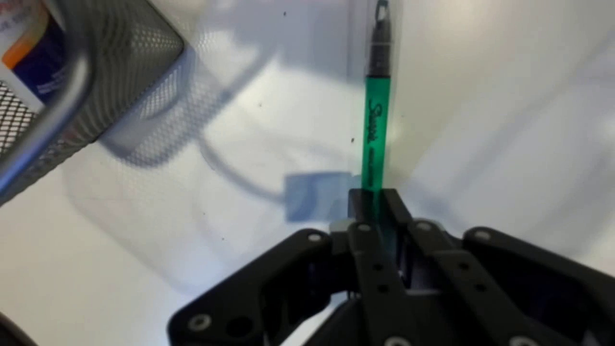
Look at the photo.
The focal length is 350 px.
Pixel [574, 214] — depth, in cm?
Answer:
19.7 cm
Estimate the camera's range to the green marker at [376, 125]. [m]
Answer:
0.166 m
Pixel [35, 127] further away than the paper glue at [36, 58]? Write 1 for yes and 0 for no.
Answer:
0
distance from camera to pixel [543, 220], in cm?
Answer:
19.8 cm
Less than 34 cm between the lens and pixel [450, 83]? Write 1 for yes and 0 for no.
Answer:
1
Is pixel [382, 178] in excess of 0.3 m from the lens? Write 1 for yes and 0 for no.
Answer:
0
